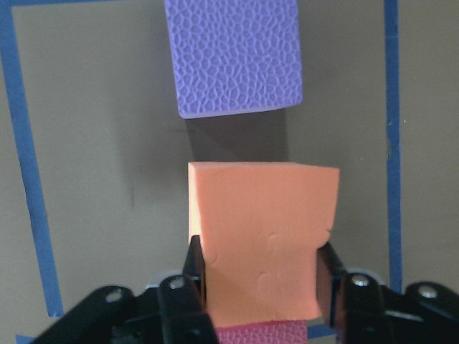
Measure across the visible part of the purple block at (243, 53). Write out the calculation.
True size ≈ 5.8 cm
Opposite edges: (172, 59), (300, 50)
Size in pixels = √((300 − 172)² + (59 − 50)²) = 128 px
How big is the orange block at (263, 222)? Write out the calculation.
True size ≈ 6.5 cm
Opposite edges: (263, 163), (263, 321)
Size in pixels = 321 − 163 = 158 px
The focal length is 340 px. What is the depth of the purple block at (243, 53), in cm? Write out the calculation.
Distance = focal length × true size ÷ size in pixels = 340 × 5.8 ÷ 128 = 15.4 cm
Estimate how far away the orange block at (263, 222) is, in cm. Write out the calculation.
Distance = focal length × true size ÷ size in pixels = 340 × 6.5 ÷ 158 = 14.0 cm
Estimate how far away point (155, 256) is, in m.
0.226
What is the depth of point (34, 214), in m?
0.211
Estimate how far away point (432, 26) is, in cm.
22.8
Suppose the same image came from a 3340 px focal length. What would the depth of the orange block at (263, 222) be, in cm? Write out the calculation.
Distance = focal length × true size ÷ size in pixels = 3340 × 6.5 ÷ 158 = 137.4 cm
